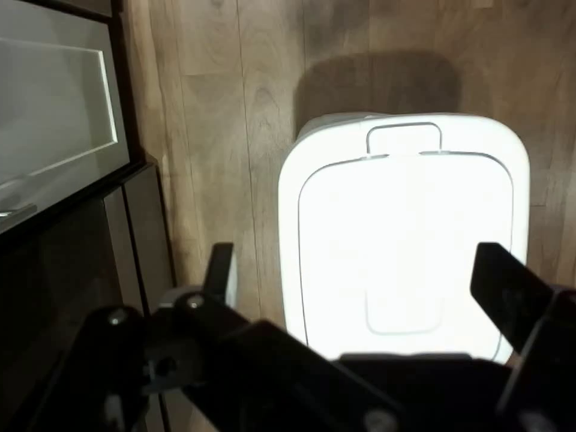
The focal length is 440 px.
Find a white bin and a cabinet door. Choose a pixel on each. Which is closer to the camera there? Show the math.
White bin: pixel (403, 237), depth ≈ 55.5 cm
Cabinet door: pixel (27, 102), depth ≈ 63.0 cm
Compare the depths: 55.5 < 63.0
Answer: white bin
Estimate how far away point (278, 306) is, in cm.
124.3
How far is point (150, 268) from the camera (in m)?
1.031
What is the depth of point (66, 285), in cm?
65.5
